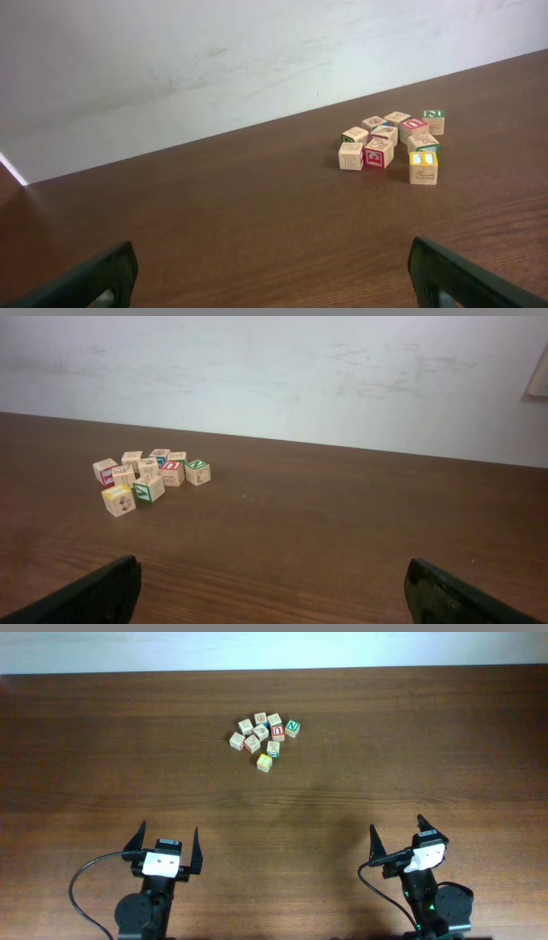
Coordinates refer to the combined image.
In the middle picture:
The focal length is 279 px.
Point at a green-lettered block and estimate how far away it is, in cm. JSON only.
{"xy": [147, 489], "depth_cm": 40.7}
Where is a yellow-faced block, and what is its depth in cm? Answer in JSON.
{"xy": [118, 499], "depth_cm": 38.0}
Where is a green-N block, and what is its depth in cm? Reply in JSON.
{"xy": [197, 470], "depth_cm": 45.2}
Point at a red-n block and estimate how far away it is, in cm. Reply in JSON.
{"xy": [172, 472], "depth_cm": 44.4}
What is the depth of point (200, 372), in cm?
60.1
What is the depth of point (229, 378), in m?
0.60
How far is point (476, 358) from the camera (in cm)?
48.6
